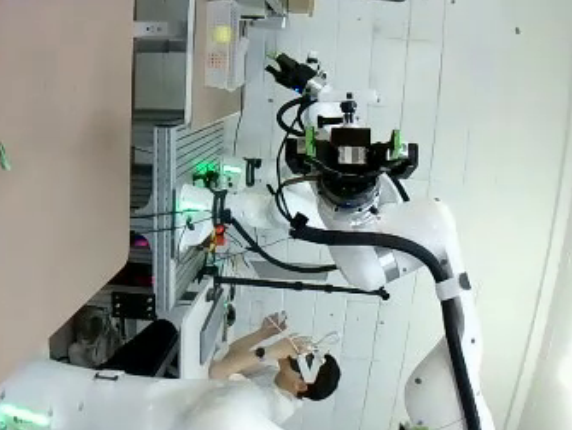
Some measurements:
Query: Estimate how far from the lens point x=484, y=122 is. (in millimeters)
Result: around 3568 mm
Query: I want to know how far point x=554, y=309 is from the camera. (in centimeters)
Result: around 359.5 cm
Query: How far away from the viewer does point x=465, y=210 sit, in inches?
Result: around 145.8 in
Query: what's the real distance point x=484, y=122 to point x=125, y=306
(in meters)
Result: around 2.488 m
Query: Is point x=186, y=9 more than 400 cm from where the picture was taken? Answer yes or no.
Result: no
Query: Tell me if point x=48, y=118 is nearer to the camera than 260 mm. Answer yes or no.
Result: no
